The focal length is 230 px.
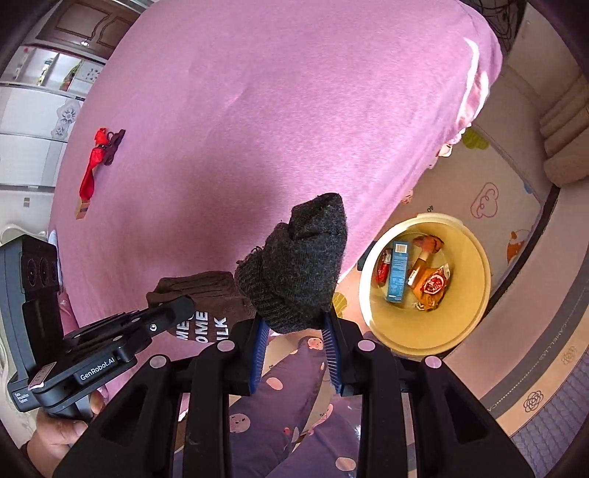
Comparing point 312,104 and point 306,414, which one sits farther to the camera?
point 306,414

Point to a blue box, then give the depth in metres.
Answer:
(397, 270), 0.599 metres

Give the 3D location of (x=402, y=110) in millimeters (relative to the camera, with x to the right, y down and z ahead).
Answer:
(105, -131, 170)

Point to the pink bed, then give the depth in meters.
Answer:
[258,129], 0.213 meters

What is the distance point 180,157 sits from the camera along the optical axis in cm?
27.3

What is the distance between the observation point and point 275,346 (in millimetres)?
774

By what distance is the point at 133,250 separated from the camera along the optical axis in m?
0.339

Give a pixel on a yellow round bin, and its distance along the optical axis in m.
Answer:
(464,331), 0.342 m

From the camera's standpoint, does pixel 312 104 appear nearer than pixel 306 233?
No

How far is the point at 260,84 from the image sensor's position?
212 millimetres

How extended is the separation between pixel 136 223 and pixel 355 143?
371 millimetres

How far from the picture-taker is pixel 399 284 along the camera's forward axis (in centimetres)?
59.6

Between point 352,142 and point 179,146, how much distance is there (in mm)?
241

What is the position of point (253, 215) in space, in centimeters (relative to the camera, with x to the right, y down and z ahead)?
(-4.0, -3.1, 22.3)

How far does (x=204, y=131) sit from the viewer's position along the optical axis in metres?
0.252

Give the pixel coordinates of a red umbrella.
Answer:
(88,177)

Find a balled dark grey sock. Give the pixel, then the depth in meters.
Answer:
(298,268), 0.093 meters

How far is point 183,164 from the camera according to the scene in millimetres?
270

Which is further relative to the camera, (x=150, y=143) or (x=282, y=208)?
(x=150, y=143)

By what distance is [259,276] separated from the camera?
105 millimetres

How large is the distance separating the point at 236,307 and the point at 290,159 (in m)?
0.142

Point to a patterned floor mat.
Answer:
(490, 184)

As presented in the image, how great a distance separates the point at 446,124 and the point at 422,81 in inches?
3.98
